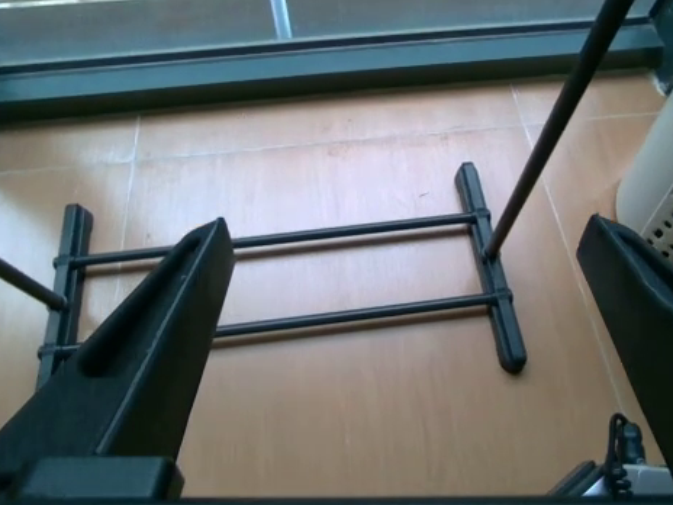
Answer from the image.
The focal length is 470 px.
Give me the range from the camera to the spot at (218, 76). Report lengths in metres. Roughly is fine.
Roughly 1.04 m from the viewpoint.
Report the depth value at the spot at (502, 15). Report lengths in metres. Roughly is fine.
It's 1.05 m away.
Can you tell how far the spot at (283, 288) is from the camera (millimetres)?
The spot at (283, 288) sits about 891 mm away.
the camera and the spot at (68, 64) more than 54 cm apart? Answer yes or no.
yes
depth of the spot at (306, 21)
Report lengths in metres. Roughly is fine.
About 1.05 m from the camera.
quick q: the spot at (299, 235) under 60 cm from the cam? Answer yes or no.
no
